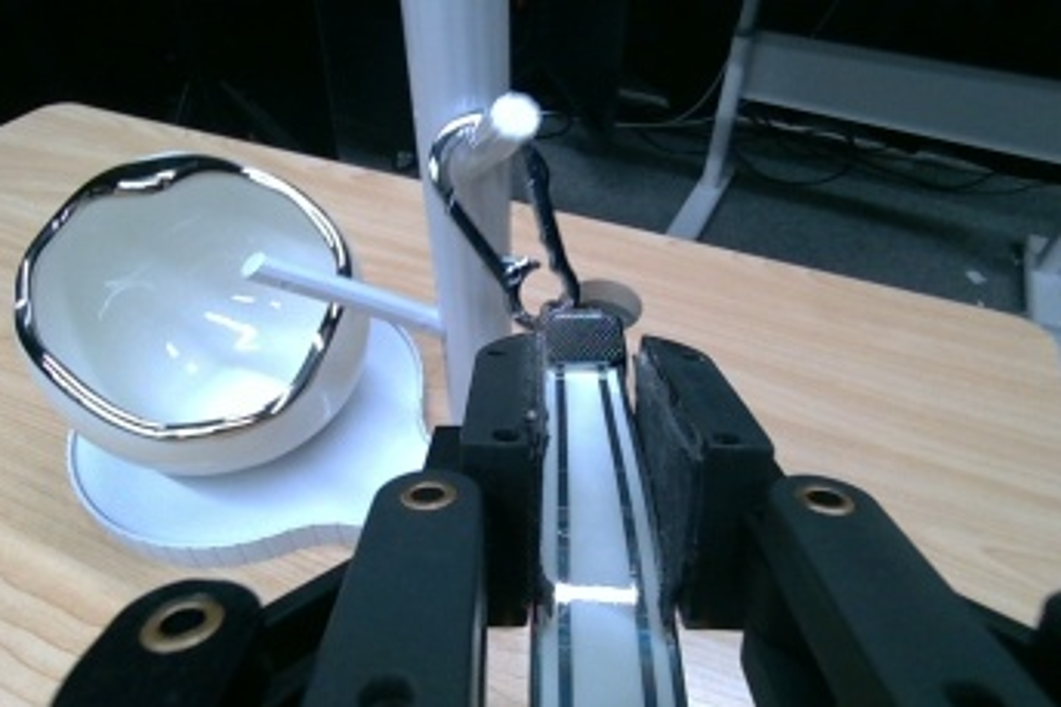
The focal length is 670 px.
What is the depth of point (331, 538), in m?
0.28
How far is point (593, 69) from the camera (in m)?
1.70
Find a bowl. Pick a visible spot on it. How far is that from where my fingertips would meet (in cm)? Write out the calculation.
Where the fingertips would meet: at (585, 421), depth ~ 11.2 cm
Bowl: at (195, 365), depth ~ 31.2 cm
Ahead = object depth - fingertip depth = 31.2 - 11.2 = 20.0 cm
Right of the fingertips ~ -16.5 cm
Down from the fingertips ~ -1.1 cm
Distance = sqrt(ahead**2 + right**2 + down**2) = sqrt(20.0**2 + (-16.5)**2 + (-1.1)**2) = 26.0 cm
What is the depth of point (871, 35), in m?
1.48
